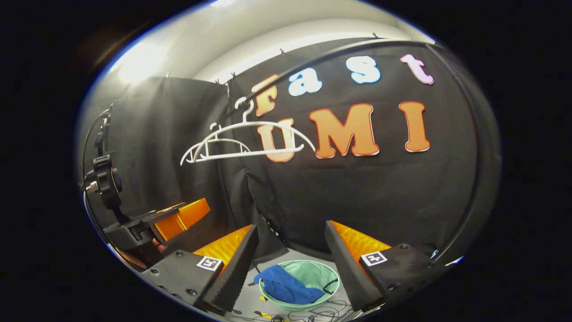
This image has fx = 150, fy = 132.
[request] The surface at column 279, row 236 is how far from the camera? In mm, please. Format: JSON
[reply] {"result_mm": 1200}
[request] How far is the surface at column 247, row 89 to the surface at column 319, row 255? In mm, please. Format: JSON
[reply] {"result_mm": 1794}
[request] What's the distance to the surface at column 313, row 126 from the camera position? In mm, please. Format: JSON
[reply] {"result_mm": 853}
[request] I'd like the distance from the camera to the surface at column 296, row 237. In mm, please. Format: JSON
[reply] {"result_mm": 1099}
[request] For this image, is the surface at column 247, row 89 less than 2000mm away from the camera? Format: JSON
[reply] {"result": true}
